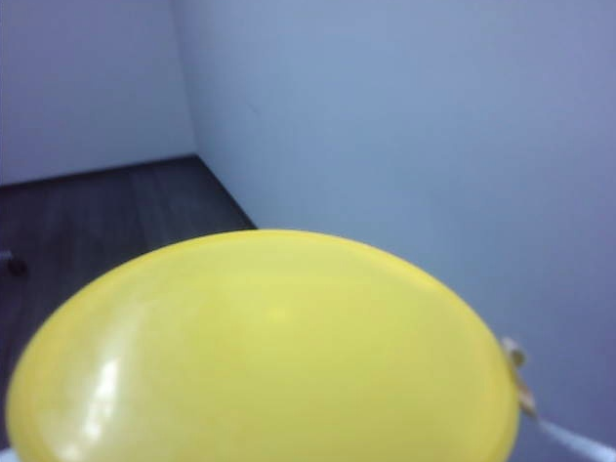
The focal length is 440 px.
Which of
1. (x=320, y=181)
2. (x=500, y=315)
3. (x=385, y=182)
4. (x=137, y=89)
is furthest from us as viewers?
(x=137, y=89)

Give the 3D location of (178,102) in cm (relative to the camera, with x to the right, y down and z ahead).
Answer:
(-75.3, -74.8, 258.9)

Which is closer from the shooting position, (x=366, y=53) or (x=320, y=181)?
(x=366, y=53)

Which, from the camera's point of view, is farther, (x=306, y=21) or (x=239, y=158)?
(x=239, y=158)

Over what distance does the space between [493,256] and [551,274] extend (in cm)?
10.3

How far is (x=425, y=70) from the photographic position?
29.79 inches

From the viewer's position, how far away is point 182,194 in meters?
2.484

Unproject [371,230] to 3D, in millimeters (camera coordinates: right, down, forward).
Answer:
(151, -2, 1050)

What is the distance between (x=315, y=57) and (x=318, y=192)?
358 mm

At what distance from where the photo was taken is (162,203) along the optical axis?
238.5 cm

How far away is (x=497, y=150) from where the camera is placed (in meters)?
0.667

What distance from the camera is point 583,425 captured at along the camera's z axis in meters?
0.648

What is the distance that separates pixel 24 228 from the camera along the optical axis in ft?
7.280

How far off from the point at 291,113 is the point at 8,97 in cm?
186.8

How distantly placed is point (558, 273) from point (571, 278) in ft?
0.062

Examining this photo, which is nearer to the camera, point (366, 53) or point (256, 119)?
point (366, 53)

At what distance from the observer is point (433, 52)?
726 millimetres

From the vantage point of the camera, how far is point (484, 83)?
2.141 ft

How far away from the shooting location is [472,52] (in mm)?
656

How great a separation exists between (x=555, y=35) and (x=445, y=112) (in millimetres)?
220

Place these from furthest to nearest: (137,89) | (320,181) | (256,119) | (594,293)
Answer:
(137,89) → (256,119) → (320,181) → (594,293)

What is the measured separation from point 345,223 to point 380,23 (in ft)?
1.615

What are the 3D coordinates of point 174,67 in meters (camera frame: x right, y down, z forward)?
(-0.745, -0.909, 2.489)
